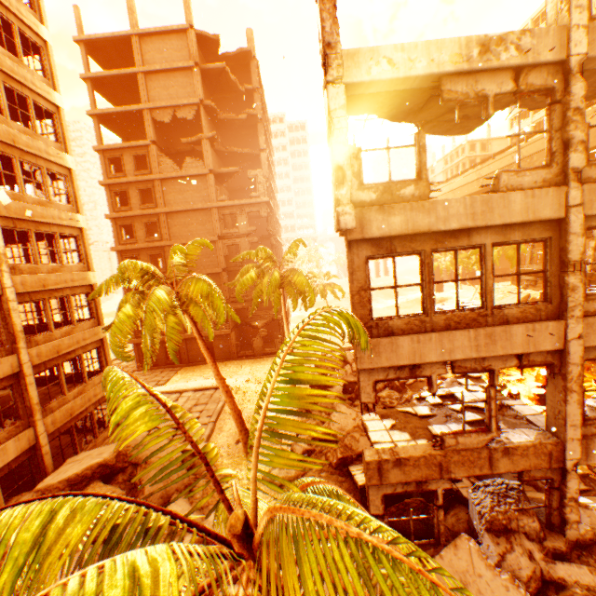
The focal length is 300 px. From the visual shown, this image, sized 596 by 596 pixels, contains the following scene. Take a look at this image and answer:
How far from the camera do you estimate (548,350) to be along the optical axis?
6977 millimetres

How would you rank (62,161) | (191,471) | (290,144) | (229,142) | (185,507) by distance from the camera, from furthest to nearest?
(290,144)
(229,142)
(62,161)
(185,507)
(191,471)

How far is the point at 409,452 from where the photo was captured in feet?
24.4

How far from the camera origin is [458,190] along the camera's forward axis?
145 feet

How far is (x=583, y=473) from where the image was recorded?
9.98 m

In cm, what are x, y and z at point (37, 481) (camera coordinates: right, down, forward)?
(-1048, 741, 1200)

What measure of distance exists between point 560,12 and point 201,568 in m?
10.7

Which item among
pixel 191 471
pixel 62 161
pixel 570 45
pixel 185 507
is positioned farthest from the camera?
pixel 62 161

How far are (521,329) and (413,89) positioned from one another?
6.08m

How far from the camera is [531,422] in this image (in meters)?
8.19

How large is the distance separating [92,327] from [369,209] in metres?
16.1

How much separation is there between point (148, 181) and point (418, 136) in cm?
2876

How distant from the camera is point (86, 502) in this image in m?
2.36

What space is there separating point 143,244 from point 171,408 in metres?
29.6

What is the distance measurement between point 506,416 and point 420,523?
389cm

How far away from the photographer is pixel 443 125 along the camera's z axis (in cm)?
902

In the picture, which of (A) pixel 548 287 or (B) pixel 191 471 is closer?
(B) pixel 191 471

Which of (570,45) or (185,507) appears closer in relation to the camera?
(570,45)

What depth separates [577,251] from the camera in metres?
6.61

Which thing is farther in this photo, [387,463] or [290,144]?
[290,144]

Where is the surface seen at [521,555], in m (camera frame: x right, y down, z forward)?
(5.39, 6.22, 7.20)

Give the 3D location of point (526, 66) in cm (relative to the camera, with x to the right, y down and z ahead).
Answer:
(479, -485, 625)

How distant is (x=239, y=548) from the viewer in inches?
107
